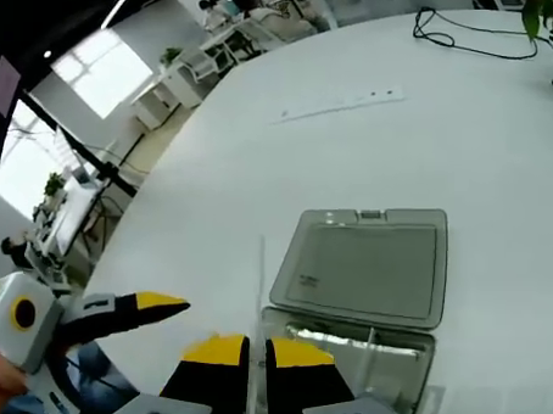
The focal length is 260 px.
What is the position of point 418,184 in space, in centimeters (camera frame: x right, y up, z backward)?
(17.1, 2.9, -27.6)

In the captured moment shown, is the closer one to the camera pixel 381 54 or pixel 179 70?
pixel 381 54

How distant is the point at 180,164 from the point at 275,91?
32.0cm

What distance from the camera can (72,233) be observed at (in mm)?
583

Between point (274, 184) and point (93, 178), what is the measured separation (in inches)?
23.44

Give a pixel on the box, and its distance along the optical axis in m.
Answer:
[355,291], 0.217 m

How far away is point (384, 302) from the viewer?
196 millimetres

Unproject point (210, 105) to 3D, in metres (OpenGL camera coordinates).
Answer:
(-0.235, 0.372, -0.863)

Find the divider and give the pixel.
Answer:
(260, 291)

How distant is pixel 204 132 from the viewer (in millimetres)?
718

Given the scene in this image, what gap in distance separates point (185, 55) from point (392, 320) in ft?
12.34

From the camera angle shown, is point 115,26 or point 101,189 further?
point 115,26

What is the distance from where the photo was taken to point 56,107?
318.6 cm

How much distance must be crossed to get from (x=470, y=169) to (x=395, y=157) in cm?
10.6

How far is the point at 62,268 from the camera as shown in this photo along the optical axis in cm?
187.5

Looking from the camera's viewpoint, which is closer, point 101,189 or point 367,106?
point 367,106

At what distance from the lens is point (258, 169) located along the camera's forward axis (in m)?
0.45

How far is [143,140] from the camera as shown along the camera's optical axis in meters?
4.43

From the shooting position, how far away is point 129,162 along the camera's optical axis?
3.98 meters
